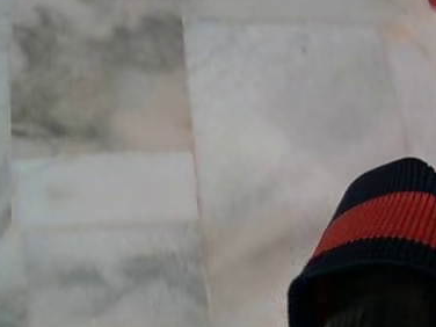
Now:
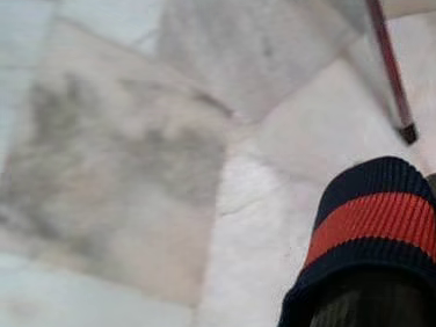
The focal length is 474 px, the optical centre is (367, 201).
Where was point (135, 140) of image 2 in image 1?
[106, 40]
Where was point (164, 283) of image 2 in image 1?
[162, 139]
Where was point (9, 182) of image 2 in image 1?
[19, 104]
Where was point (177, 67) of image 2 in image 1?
out of view
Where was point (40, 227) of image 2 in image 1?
[52, 129]
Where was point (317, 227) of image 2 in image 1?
on the gripper
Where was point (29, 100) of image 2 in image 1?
[13, 39]
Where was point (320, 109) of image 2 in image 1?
out of view
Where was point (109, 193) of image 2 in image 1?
[98, 86]
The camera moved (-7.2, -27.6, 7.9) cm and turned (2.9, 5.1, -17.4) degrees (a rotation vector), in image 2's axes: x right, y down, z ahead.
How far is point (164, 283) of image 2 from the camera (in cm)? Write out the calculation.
Match in image 1: (162, 139)
Lens distortion: small
With the camera's turn undone = (162, 139) rotated by (-2.9, -5.1, 17.4) degrees = (138, 94)
Shift in y = 94 - 283 = -189 px
Pixels from centre = 94 - 201 = -107 px
Depth = (focal length * move down - pixels from centre * move ahead) / shift = (474 * (-27.6) - (-107) * 7.9) / (-189) = (-13082.4 - (-845.3)) / (-189) = -12237.1 / (-189) = 64.7 cm
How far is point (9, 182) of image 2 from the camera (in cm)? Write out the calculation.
Match in image 1: (19, 104)
Lens distortion: small
With the camera's turn undone = (19, 104) rotated by (-2.9, -5.1, 17.4) degrees = (1, 11)
Shift in y = 11 - 182 = -171 px
Pixels from centre = 11 - 201 = -190 px
Depth = (focal length * move down - pixels from centre * move ahead) / shift = (474 * (-27.6) - (-190) * 7.9) / (-171) = (-13082.4 - (-1501)) / (-171) = -11581.4 / (-171) = 67.7 cm
